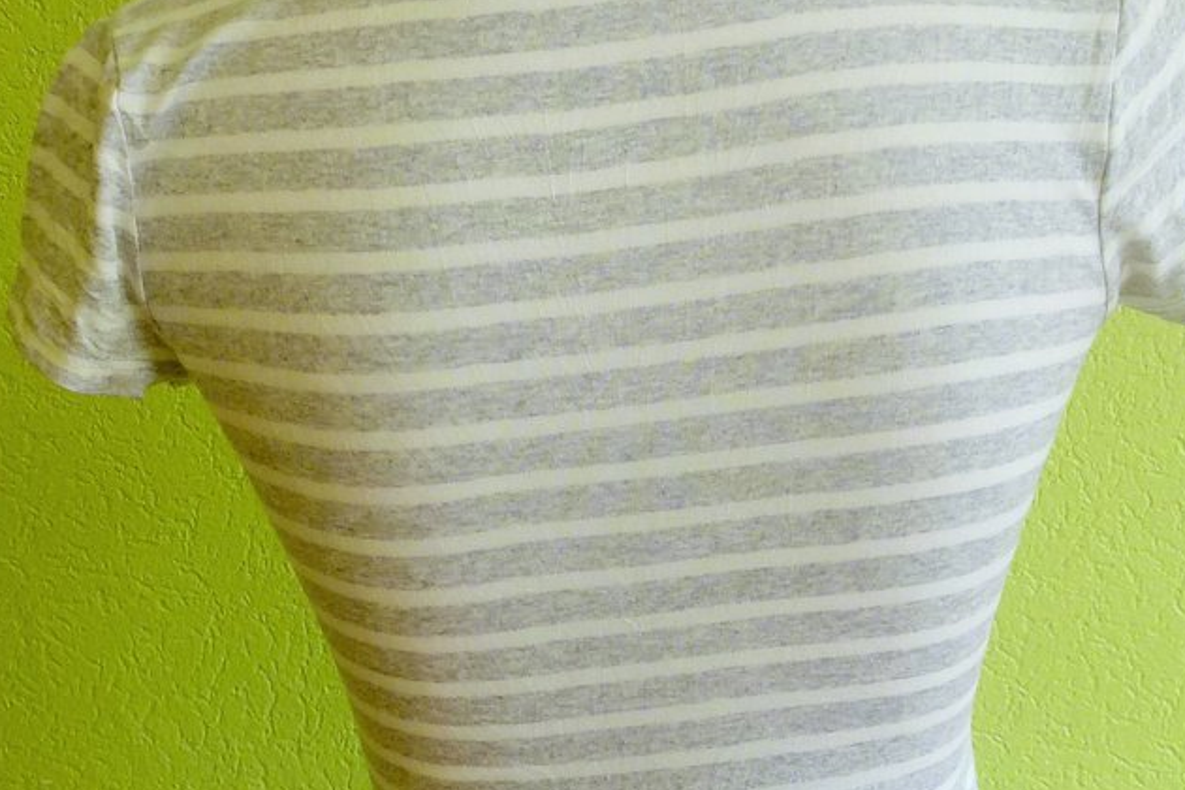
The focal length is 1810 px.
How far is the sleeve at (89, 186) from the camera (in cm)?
70.0
